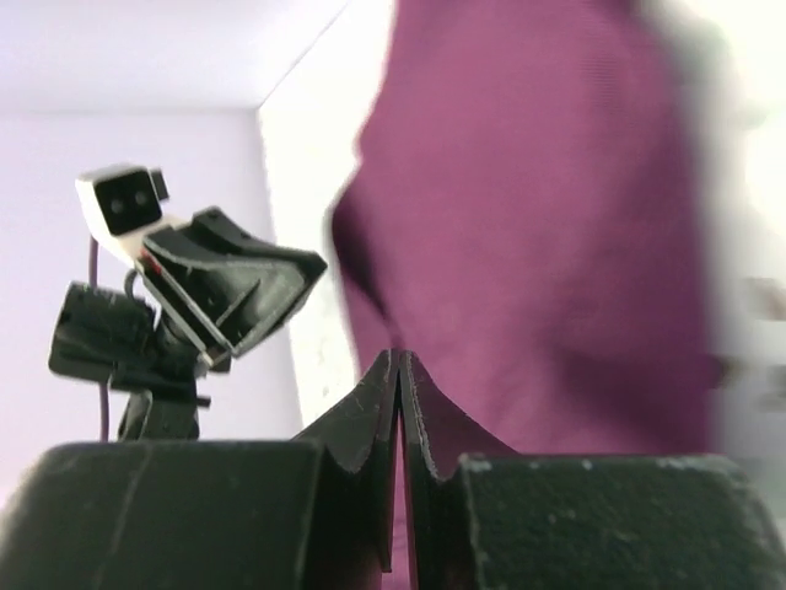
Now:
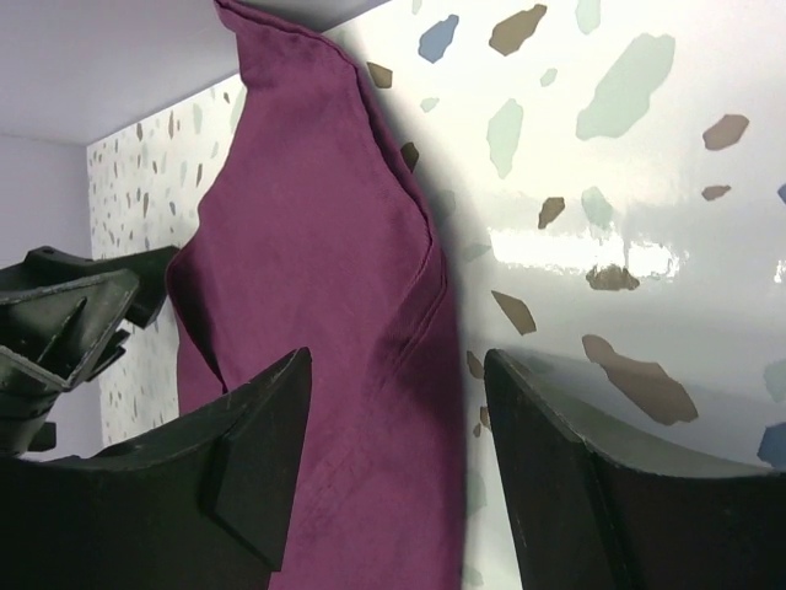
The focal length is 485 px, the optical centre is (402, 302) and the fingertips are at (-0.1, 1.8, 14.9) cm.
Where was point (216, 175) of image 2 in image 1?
[376, 100]
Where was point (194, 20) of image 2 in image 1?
out of view
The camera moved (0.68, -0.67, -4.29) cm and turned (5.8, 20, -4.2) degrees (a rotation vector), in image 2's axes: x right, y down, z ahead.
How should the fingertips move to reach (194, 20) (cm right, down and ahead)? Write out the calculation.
Same point in image 1: out of view, so can't triangulate
Depth ≈ 21.4 cm
Right of the camera ≈ -9.3 cm
Down from the camera ≈ -12.7 cm
Offset = (right, down, depth) - fingertips = (-9.3, -12.7, 21.4) - (-0.1, 1.8, 14.9) = (-9.2, -14.5, 6.5) cm
Between the fingers? no
